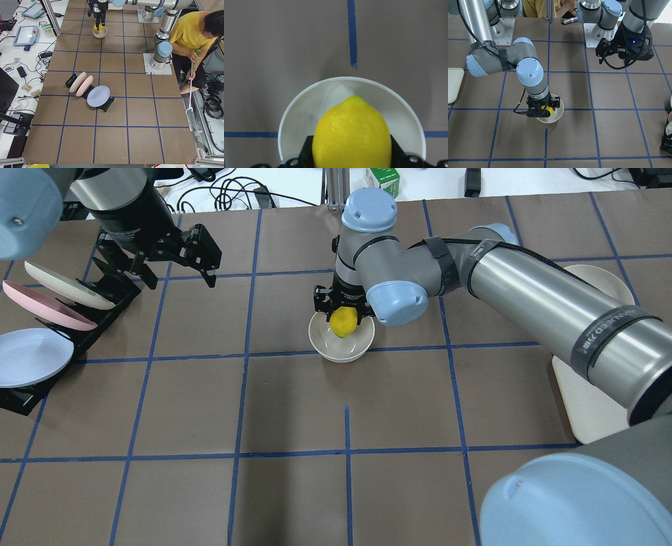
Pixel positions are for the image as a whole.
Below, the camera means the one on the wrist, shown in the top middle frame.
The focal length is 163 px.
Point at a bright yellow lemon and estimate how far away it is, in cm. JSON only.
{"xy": [351, 136], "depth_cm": 12.2}
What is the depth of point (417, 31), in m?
0.205
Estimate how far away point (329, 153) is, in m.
0.121
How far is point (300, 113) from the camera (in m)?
0.197
